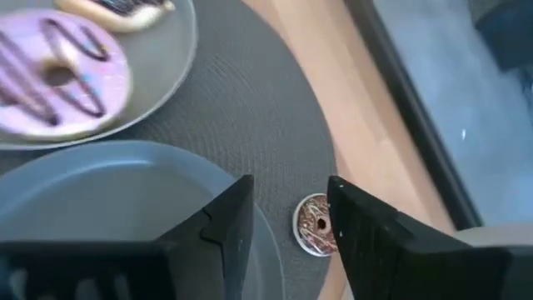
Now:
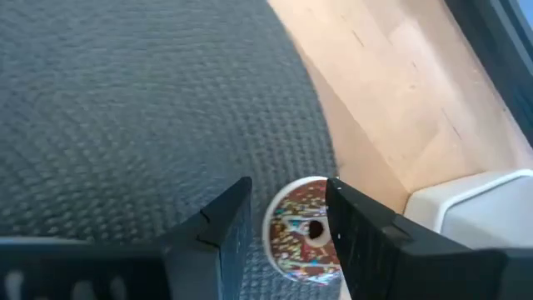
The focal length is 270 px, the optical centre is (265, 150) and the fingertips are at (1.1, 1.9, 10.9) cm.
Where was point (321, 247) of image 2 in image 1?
[324, 234]
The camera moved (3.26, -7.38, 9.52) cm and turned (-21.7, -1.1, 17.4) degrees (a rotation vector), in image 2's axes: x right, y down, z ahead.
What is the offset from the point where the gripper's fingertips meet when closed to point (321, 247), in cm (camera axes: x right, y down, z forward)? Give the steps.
Match in image 1: (324, 234)
Lens distortion: small
With the camera's turn undone = (324, 234) rotated by (21.7, 1.1, -17.4) degrees = (334, 109)
Parallax in y = 109 - 247 = -138 px
Pixels from centre = 109 - 150 = -41 px
Depth = (focal length * move down - pixels from centre * move ahead) / parallax = (270 * (-7.38) - (-41) * 9.52) / (-138) = (-1992.6 - (-390.32)) / (-138) = -1602.28 / (-138) = 11.6 cm
Right of the camera = (x - centre x) * depth / focal length = (321 - 265) * 11.6 / 270 = 2.4 cm
Down from the camera = (y - centre y) * depth / focal length = (247 - 150) * 11.6 / 270 = 4.2 cm
From the fingertips = (right, down, depth) - fingertips = (2.4, 4.2, 11.6) - (1.1, 1.9, 10.9) = (1.3, 2.3, 0.7) cm
Between the fingers? no
